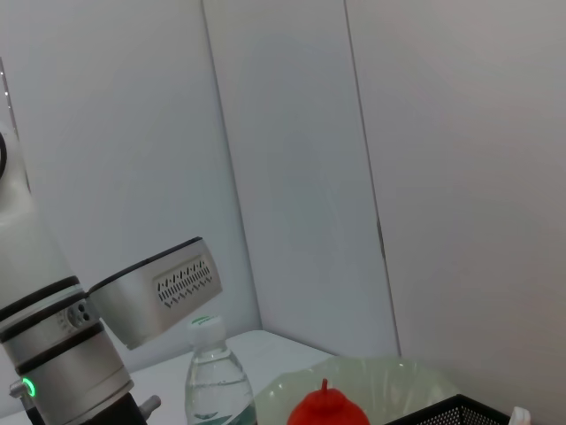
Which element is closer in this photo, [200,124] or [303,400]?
[303,400]

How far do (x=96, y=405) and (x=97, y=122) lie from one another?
637 millimetres

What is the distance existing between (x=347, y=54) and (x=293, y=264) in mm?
360

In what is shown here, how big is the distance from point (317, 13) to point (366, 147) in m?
0.187

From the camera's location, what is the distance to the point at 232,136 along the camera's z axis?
0.971m

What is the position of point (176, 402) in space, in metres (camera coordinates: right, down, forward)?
(-0.156, 0.261, 0.747)

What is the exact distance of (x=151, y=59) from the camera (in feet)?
3.020

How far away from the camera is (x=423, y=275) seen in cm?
62.2

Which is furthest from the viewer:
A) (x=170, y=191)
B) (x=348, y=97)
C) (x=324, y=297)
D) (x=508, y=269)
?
(x=170, y=191)

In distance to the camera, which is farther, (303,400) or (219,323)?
(303,400)

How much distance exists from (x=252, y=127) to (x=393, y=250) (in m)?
0.359

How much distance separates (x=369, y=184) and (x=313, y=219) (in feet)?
0.483

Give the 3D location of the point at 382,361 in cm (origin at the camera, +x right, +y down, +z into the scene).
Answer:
(11.0, 17.4, 63.4)

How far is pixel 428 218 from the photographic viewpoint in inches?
23.43

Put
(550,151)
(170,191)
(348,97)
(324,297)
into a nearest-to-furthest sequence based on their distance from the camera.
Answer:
1. (550,151)
2. (348,97)
3. (324,297)
4. (170,191)

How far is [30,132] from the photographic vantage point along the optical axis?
82.6 centimetres

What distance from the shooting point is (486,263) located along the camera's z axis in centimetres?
54.1

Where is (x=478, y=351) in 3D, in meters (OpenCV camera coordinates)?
(0.202, 0.146, 0.575)

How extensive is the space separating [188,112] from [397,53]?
1.571 feet

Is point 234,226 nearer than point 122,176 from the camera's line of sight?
No

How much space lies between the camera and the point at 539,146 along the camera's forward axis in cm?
46.6

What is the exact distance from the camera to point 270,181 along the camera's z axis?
34.87 inches

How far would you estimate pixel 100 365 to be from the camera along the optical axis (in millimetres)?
341
